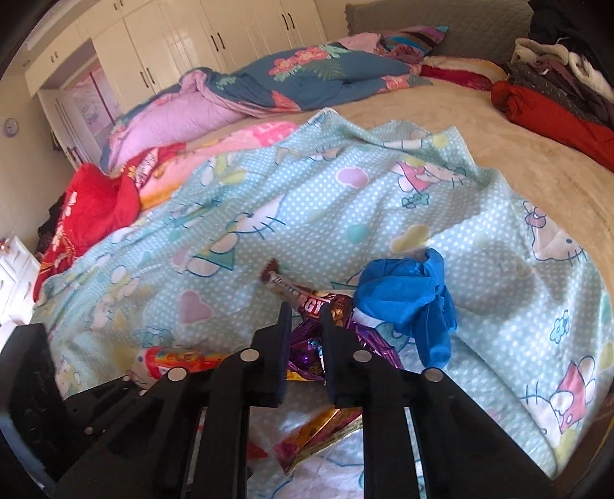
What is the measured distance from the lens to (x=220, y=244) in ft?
0.660

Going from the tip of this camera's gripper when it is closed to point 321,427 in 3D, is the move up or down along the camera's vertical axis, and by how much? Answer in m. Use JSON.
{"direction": "down", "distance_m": 0.052}

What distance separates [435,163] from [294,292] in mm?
231

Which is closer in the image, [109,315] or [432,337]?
[432,337]

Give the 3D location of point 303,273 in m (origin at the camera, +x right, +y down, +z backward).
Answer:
(-0.001, 0.018, -0.193)

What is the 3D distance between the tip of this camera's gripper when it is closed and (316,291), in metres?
0.030

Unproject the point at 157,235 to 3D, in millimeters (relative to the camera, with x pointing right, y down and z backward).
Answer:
(-214, -23, -292)

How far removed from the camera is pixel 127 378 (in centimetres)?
13.7

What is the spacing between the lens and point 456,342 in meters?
0.119

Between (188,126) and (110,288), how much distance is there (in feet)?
2.714

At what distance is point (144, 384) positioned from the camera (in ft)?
0.483

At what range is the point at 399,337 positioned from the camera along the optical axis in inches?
5.34

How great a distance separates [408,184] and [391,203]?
1.42 inches

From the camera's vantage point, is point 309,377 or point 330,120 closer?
point 309,377

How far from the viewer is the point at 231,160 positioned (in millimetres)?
327

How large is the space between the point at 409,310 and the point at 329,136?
12.54 inches

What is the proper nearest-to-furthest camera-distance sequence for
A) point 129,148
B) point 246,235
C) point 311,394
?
point 311,394, point 246,235, point 129,148

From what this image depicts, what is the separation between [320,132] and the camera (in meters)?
0.362

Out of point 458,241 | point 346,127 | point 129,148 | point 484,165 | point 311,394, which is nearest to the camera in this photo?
point 311,394

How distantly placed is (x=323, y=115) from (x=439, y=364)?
382 mm

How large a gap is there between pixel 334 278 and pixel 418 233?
3.14 inches

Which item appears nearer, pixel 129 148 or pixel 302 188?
pixel 302 188

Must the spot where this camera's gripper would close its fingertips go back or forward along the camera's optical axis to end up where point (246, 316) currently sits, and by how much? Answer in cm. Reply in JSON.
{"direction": "forward", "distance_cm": 5.2}

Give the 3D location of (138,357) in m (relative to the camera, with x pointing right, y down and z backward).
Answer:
(-0.164, 0.103, -0.171)

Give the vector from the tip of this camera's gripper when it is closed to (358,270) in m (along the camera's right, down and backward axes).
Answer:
(0.041, -0.022, -0.053)

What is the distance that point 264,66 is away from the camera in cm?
68.0

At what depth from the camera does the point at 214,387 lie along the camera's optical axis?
2.40 inches
